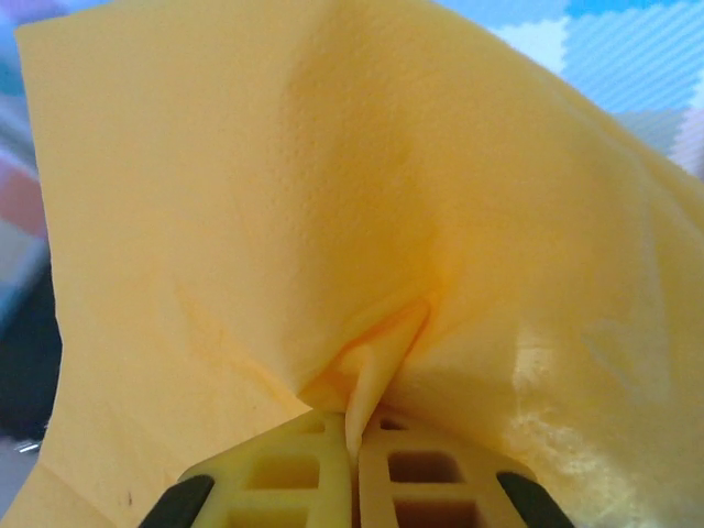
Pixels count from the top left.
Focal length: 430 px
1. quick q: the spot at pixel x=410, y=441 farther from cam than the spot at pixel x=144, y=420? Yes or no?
No
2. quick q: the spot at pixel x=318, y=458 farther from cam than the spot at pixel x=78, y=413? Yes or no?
No
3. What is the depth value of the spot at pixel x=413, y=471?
I'd say 71mm.
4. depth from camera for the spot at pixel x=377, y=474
It's 62mm away.
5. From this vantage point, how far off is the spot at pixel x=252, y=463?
Around 67mm.
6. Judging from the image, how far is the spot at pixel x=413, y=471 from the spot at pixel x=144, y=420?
About 90mm, straight-line.
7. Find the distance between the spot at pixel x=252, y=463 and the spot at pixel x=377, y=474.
About 20mm apart.
